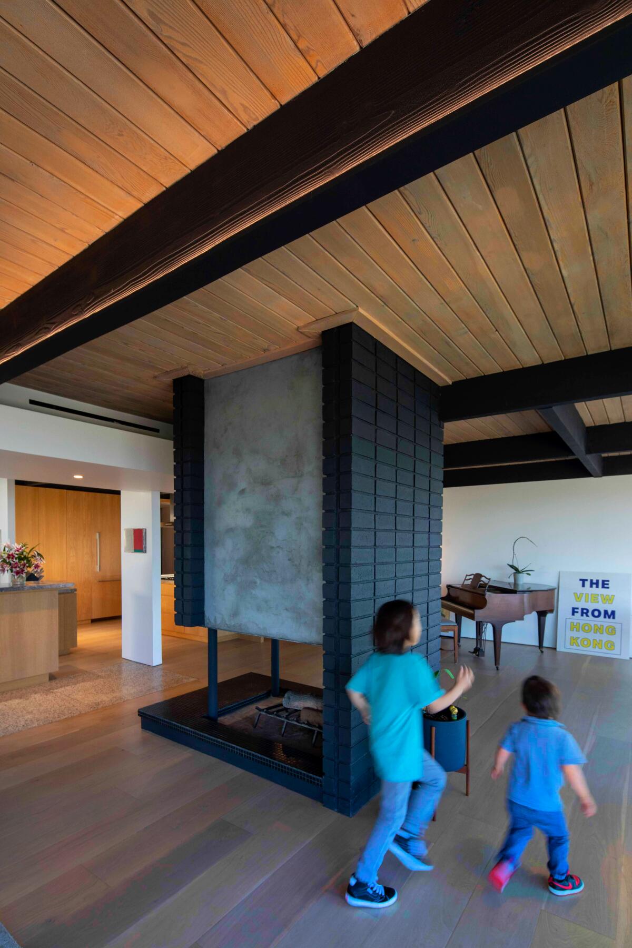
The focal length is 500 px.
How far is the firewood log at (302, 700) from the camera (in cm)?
378.9
